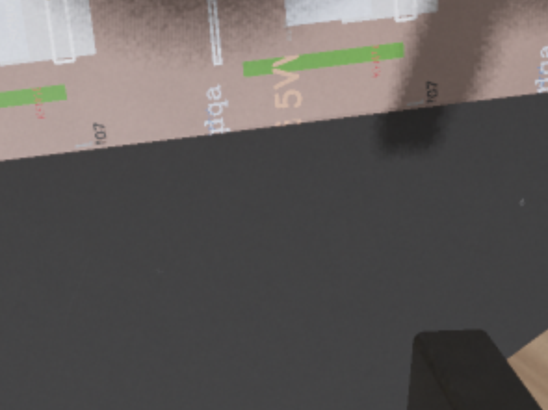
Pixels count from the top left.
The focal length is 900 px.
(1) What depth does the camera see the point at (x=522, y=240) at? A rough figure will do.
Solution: Roughly 202 mm
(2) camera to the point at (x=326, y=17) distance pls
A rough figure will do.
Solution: Roughly 167 mm
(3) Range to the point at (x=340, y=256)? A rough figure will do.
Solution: Roughly 196 mm
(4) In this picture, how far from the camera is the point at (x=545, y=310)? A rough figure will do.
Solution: Roughly 209 mm
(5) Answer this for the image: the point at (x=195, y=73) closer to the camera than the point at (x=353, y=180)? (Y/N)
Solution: Y
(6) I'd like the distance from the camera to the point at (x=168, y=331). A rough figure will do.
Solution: Roughly 195 mm
